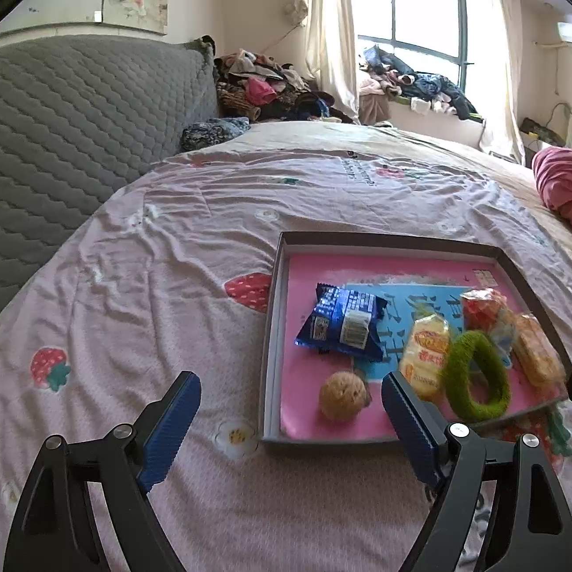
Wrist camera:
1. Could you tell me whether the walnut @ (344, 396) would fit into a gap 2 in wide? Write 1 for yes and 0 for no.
1
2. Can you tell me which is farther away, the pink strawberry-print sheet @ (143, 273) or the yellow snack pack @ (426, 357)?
the pink strawberry-print sheet
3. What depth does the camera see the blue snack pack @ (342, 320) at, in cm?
21.7 cm
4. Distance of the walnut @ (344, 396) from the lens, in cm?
17.1 cm
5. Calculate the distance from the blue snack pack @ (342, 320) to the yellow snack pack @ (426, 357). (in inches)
2.9 in
